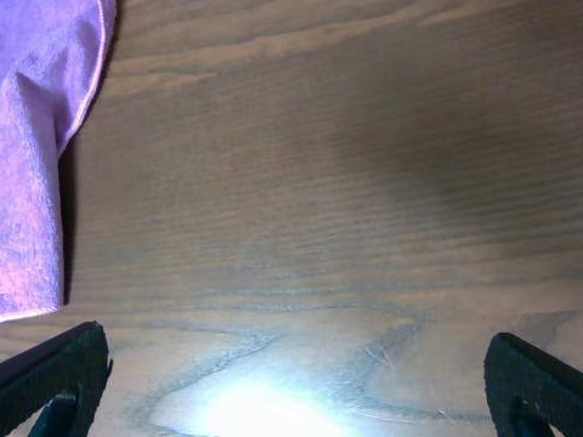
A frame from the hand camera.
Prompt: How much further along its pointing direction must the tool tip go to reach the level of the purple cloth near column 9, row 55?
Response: 27.7cm

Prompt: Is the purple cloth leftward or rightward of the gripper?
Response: left

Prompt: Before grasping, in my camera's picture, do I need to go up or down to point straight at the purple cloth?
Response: up

